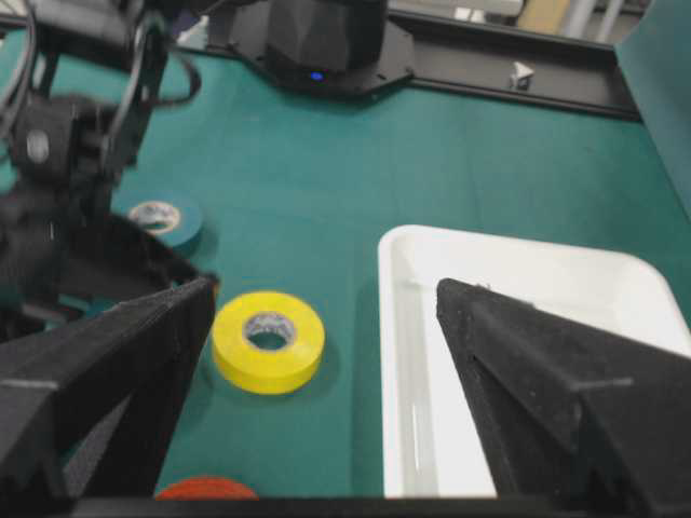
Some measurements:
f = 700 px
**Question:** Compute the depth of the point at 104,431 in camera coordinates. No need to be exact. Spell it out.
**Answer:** one hundred twenty-one millimetres

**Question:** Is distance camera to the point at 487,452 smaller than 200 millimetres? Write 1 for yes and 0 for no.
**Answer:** 1

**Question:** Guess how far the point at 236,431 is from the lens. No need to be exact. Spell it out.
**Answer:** four hundred sixteen millimetres

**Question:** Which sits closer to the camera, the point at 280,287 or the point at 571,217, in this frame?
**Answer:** the point at 280,287

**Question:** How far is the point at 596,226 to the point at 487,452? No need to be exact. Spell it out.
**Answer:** five hundred forty-seven millimetres

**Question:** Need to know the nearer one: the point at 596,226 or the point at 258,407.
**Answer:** the point at 258,407

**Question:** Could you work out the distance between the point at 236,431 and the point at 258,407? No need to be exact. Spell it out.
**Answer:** twenty-one millimetres

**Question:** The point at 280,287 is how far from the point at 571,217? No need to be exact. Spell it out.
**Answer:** two hundred eighty-nine millimetres

